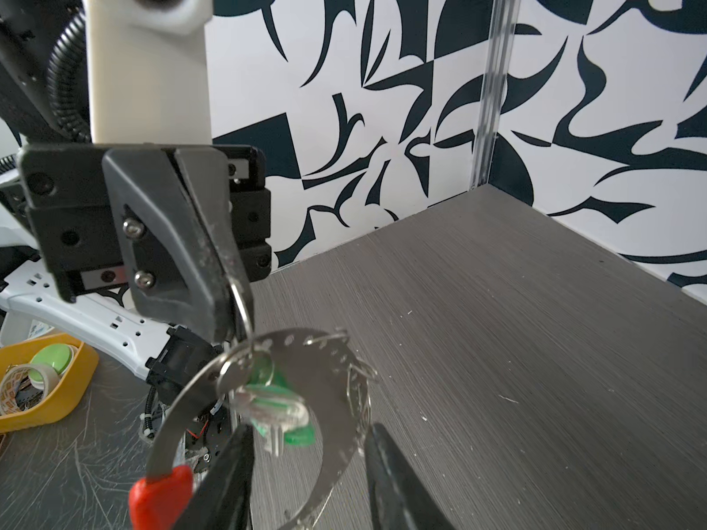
Question: The spot at pixel 106,138 and the spot at pixel 542,431: which one is nearer to the camera?
Answer: spot at pixel 106,138

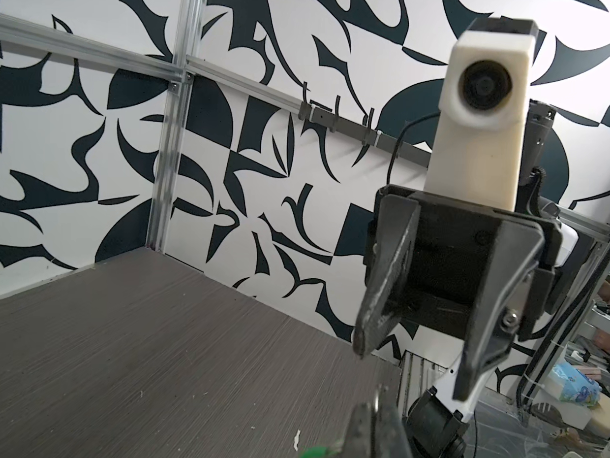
Question: The spot at pixel 178,140 and the spot at pixel 331,43: which one is nearer to the camera?
Answer: spot at pixel 331,43

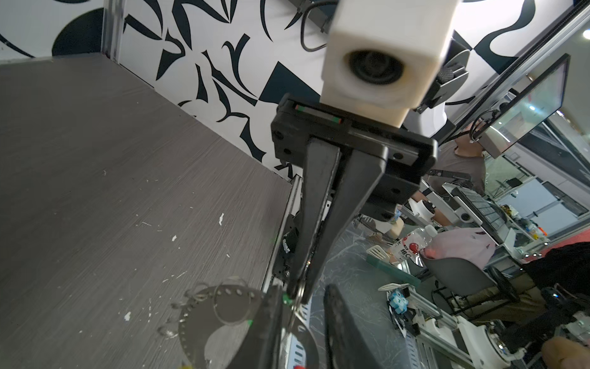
Question: The spot at pixel 446,283 and the spot at pixel 84,7: which one is nearer to the camera?
Answer: spot at pixel 84,7

